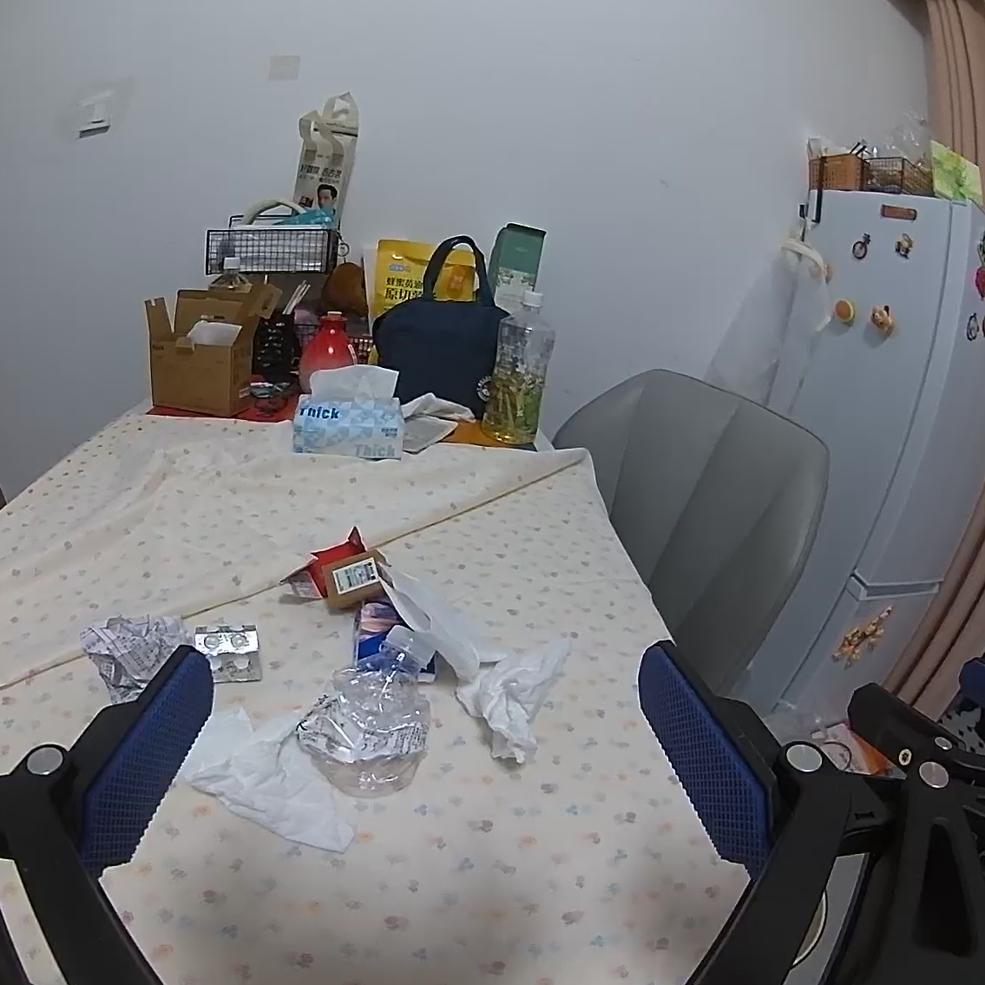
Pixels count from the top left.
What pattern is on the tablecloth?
Small scattered floral-like prints
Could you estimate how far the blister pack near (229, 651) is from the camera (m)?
0.319 meters.
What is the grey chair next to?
The grey chair is next to the table, on its right side.
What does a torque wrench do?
It tightens a fastener to a set amount of torque.
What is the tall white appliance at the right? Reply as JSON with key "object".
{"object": "refrigerator"}
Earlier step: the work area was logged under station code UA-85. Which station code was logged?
UA-85
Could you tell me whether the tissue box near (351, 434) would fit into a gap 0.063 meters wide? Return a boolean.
False
